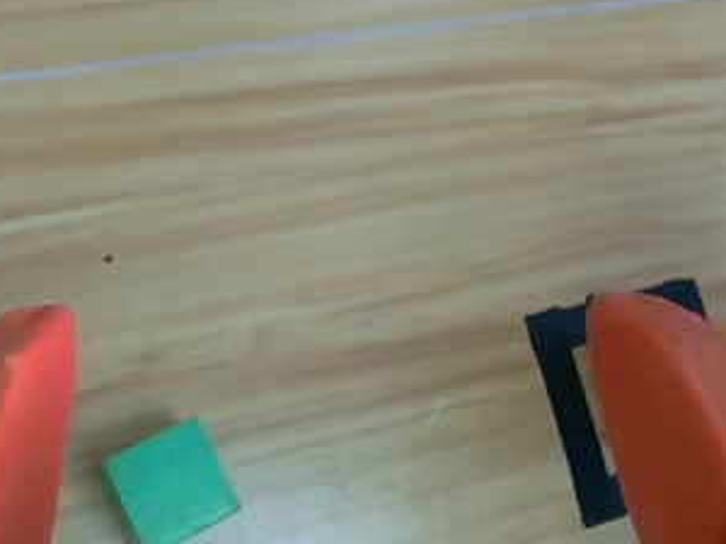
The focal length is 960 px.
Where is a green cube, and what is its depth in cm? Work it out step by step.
Location: (170, 484)
Opposite edges: (148, 438), (193, 532)
Size in pixels = √((193 - 148)² + (532 - 438)²) = 104 px
Real size ≈ 4.0 cm
Distance from the camera = focal length · real size / size in pixels = 960 · 4.0 / 104 = 36.9 cm
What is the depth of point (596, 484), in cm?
45.0
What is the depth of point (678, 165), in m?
0.503
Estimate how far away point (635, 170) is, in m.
0.495
